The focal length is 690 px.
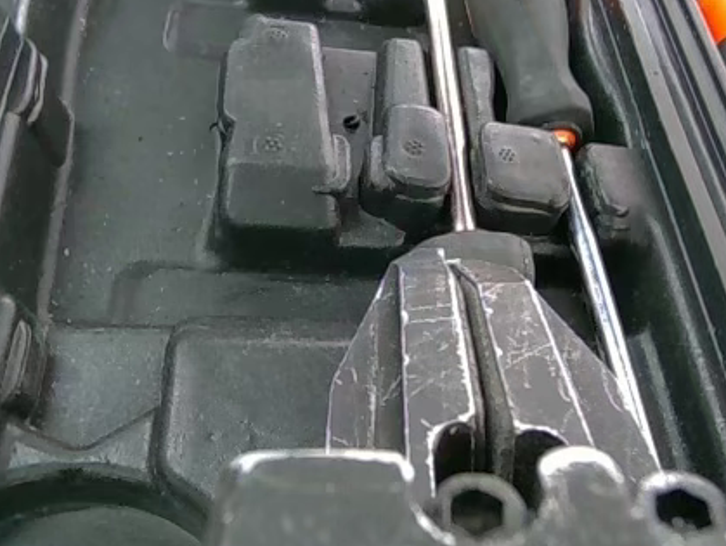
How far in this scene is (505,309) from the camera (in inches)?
3.06

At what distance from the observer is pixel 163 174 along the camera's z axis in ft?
0.425

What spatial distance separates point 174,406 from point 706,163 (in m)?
0.102

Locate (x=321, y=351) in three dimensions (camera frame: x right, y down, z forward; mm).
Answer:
(-5, 10, 95)

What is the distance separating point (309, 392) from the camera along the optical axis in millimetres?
92

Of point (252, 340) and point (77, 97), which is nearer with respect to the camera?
point (252, 340)

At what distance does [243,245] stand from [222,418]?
3.6 cm

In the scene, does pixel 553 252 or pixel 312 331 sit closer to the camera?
pixel 312 331

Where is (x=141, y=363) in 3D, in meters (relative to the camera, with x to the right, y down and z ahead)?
(-0.032, 0.013, 0.102)

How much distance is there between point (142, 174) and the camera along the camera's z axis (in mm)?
129

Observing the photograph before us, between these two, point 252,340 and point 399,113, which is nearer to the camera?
point 252,340

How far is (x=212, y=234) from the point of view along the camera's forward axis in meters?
0.120

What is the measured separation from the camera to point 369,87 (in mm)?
137

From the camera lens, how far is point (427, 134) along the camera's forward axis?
0.121 metres

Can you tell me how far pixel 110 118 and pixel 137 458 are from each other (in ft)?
0.239

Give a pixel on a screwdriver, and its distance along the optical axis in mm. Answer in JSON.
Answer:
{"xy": [522, 33], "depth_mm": 142}

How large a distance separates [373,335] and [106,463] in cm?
3.8

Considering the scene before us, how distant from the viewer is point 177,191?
128mm
